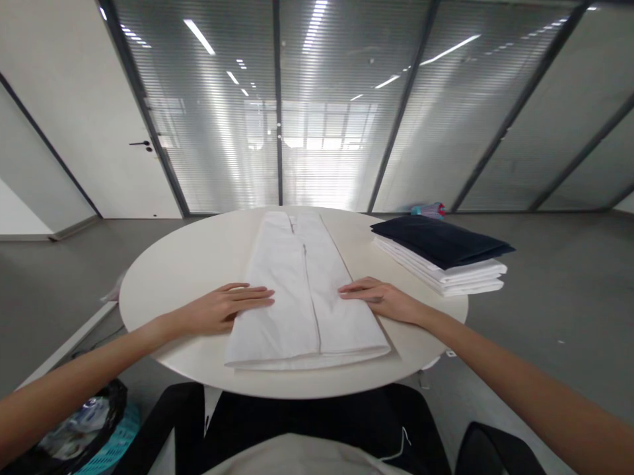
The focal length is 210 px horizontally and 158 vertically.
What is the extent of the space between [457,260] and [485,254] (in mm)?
63

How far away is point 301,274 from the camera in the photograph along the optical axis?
0.450 meters

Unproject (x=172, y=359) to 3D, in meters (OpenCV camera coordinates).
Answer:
(-0.207, 0.230, 0.275)

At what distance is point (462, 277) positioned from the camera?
453mm

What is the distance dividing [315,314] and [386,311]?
118mm

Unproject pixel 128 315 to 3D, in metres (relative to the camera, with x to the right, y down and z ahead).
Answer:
(-0.345, 0.188, 0.345)

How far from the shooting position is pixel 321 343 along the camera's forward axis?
1.001 feet

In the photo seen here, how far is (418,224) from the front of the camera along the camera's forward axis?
0.537 metres

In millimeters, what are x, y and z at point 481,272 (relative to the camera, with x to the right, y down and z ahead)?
(327, 94, 465)

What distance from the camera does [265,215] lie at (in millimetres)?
754

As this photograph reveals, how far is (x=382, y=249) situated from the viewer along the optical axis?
589 mm

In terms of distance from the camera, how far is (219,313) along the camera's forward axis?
315 millimetres

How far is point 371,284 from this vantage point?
409mm

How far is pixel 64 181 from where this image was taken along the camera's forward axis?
1825mm

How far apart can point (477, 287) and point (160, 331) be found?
0.584 meters
